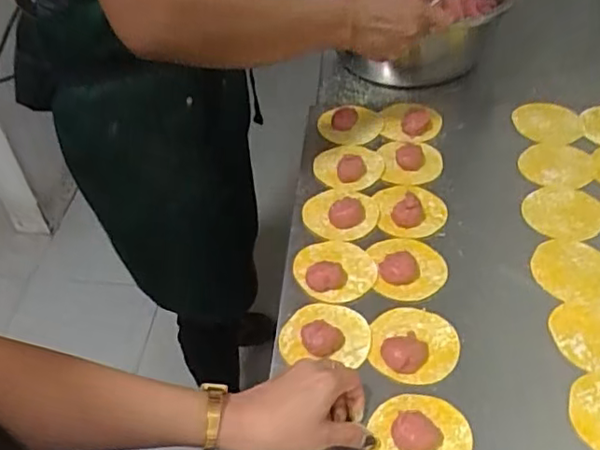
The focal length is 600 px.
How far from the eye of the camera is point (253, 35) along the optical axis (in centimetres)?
59.3

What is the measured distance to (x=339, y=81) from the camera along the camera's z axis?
2.680 ft

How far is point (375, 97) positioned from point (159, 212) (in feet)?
1.200

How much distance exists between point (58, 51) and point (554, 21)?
0.812 meters

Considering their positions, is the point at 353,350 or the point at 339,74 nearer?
the point at 353,350

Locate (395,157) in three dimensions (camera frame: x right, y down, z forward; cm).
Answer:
(11.2, -8.0, 71.9)

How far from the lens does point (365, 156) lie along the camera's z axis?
0.729 metres

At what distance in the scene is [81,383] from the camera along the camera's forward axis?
0.404m

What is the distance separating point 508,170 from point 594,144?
0.111 meters

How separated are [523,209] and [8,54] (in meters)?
0.726

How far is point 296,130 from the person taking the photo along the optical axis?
1186 mm

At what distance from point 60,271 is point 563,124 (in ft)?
4.934

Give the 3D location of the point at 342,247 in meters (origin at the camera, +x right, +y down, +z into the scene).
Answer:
(0.045, 0.024, 0.645)

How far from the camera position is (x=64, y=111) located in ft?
2.701

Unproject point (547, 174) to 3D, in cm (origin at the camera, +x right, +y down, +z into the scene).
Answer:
(28.0, -5.8, 70.4)

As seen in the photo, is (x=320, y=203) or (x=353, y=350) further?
(x=320, y=203)

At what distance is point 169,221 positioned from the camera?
0.932 meters

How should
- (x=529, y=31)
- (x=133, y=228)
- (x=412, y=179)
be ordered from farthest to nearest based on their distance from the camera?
1. (x=529, y=31)
2. (x=133, y=228)
3. (x=412, y=179)

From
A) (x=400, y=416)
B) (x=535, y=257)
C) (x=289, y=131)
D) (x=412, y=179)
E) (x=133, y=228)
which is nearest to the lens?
(x=400, y=416)

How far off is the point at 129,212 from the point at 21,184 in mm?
929

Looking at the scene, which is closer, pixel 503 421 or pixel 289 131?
pixel 503 421

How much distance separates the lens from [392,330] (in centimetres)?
57.9

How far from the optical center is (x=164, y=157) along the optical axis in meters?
0.827
